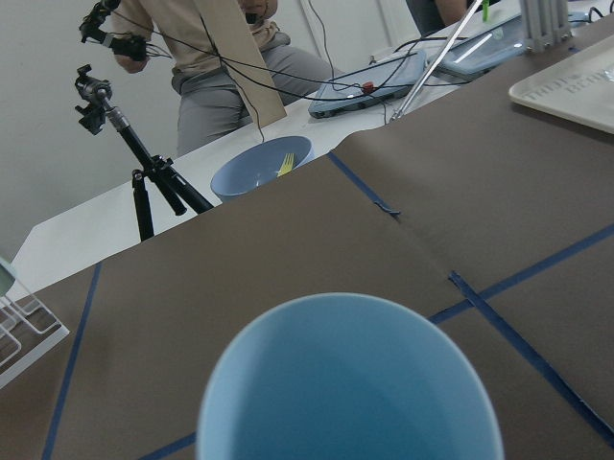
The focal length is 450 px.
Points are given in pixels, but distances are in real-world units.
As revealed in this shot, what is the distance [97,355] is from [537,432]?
0.440 metres

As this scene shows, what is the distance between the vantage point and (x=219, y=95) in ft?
4.964

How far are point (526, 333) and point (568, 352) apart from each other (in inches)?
1.20

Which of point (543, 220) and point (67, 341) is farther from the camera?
point (67, 341)

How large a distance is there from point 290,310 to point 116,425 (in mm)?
305

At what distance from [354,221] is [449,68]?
26.47 inches

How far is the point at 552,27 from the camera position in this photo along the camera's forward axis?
0.687 m

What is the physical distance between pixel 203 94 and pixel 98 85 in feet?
2.929

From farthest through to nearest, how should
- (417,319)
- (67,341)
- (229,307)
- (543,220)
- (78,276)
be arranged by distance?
(78,276) > (67,341) > (229,307) > (543,220) > (417,319)

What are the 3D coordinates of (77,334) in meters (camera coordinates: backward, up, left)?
(-0.547, -0.126, 0.283)

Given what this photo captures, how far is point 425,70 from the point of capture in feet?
3.368

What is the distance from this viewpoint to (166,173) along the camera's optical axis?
717 millimetres

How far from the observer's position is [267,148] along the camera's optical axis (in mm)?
862

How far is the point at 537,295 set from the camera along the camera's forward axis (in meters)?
0.349

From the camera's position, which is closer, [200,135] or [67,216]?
[67,216]

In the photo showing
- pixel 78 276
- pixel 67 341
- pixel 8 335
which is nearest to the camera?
pixel 67 341

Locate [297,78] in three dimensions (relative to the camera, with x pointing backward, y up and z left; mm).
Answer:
(-1421, 493, 31)

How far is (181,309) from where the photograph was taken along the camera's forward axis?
512 millimetres

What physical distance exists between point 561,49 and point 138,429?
2.512 ft

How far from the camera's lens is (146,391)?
0.424 metres

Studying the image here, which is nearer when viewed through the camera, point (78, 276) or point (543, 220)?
point (543, 220)

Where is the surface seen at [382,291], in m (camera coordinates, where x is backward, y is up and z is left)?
(-0.416, -0.055, -0.070)

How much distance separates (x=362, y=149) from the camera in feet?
2.208
